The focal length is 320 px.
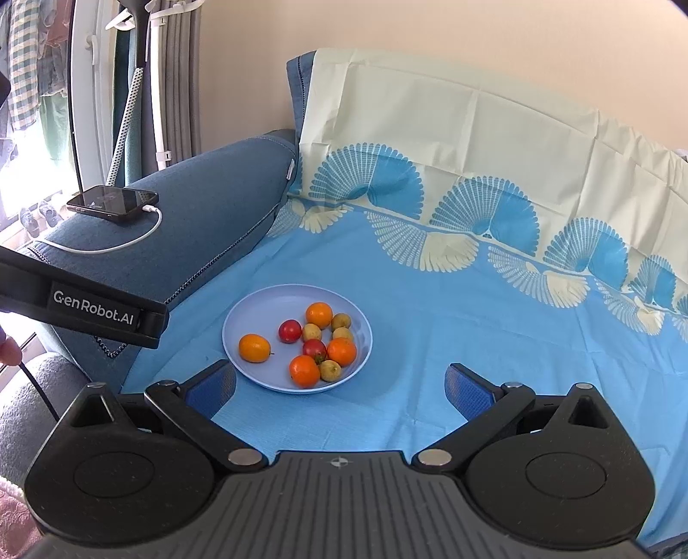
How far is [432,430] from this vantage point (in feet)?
1.087

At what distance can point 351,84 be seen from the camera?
2.059ft

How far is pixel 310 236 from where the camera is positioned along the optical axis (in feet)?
2.053

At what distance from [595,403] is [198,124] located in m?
1.215

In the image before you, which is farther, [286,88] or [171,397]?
[286,88]

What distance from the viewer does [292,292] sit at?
0.479 metres

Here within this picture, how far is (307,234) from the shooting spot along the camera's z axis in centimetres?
63.2

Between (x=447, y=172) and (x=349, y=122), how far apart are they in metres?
0.246

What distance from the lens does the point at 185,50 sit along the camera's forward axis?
2.399ft

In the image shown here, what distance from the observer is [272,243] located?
58.3 cm

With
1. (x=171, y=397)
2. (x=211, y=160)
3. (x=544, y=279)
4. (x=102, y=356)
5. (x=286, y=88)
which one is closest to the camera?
(x=171, y=397)

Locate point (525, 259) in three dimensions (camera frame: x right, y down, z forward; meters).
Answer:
(0.422, -0.068, 0.653)

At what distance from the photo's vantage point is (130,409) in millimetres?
75

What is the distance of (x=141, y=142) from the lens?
73.2 centimetres

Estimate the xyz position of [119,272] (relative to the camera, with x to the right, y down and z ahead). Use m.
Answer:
(-0.257, -0.019, 0.310)

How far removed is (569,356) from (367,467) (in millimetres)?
541

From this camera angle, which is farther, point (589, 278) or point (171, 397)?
point (589, 278)

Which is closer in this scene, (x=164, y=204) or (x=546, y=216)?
(x=164, y=204)

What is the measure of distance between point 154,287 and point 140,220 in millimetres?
89

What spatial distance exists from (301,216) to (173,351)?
0.424m

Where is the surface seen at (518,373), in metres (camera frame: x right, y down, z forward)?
(0.257, 0.122, 0.407)

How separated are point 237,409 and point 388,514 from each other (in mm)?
325

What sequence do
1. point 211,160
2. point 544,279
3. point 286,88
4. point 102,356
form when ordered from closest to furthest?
1. point 102,356
2. point 211,160
3. point 544,279
4. point 286,88
